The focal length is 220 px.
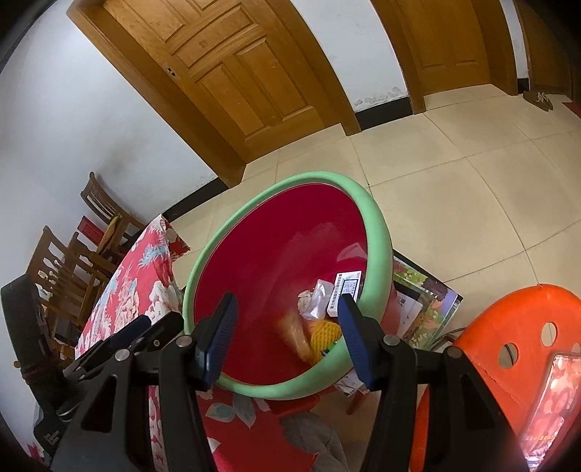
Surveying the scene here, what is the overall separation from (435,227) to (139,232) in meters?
2.42

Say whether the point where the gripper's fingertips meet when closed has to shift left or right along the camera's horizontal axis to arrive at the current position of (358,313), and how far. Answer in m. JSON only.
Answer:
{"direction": "right", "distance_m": 0.031}

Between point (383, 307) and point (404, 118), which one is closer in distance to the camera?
point (383, 307)

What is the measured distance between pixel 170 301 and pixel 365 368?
10.48 inches

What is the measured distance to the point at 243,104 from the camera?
1.24 metres

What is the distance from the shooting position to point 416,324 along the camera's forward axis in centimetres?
32.1

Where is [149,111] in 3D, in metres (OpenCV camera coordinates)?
(-0.878, -0.814, 1.033)

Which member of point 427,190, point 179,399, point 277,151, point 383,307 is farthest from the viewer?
point 277,151

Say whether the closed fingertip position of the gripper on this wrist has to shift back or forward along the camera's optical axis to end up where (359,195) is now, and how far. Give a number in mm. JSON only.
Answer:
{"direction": "forward", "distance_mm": 47}

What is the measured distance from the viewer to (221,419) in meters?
0.14

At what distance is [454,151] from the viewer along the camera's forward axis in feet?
2.48

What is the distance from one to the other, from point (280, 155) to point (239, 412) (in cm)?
148.6

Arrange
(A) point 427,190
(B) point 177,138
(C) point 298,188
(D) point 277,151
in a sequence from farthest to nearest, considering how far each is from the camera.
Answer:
(D) point 277,151 → (B) point 177,138 → (A) point 427,190 → (C) point 298,188

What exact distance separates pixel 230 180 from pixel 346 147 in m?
0.82

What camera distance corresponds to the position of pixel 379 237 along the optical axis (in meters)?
0.15

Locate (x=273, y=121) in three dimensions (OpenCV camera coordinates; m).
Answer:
(-0.099, -0.801, 1.350)

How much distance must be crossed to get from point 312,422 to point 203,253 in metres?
0.29

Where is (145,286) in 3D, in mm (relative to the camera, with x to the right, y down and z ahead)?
(-228, 74, 298)

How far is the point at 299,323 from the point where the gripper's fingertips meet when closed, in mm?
260

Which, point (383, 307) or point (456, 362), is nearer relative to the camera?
point (456, 362)

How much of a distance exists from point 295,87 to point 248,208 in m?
1.24

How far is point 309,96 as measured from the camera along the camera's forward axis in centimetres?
118.8

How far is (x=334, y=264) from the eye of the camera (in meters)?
0.40

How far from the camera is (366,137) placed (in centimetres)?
111.0

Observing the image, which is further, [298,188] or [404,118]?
[404,118]

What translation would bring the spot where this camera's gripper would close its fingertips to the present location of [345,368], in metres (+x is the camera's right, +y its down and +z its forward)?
(0.038, 0.053, 0.006)

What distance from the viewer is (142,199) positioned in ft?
5.38
